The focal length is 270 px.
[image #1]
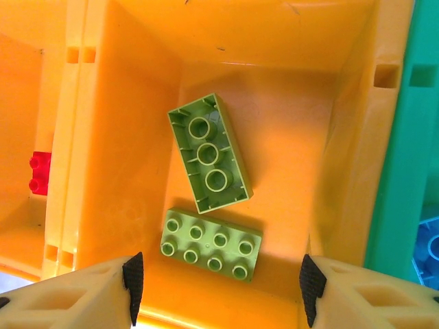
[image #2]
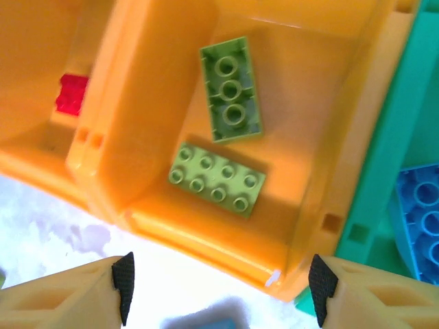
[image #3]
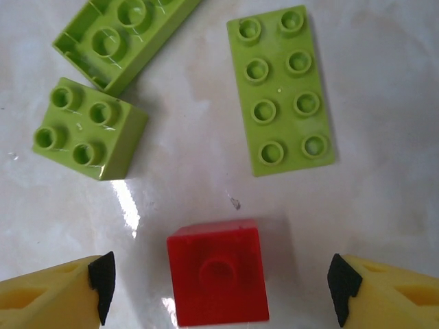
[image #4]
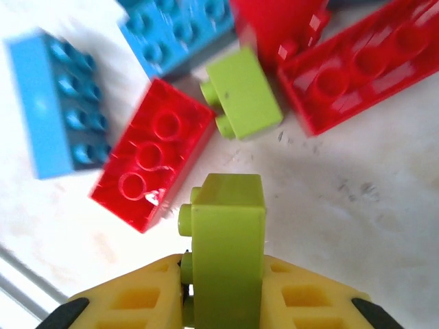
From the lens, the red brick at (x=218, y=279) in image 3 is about 3.6 in away.
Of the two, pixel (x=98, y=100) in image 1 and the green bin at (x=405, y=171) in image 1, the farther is pixel (x=98, y=100) in image 1.
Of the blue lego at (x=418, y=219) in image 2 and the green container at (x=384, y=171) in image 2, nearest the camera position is the green container.
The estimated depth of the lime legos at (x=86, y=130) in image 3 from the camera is 4.0 in.
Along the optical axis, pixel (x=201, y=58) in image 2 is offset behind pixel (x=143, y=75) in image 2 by 1.5 in.
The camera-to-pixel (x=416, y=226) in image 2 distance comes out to 5.8 in.
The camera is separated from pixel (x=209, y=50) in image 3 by 4.6 in.
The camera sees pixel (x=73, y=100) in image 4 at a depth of 5.0 in.
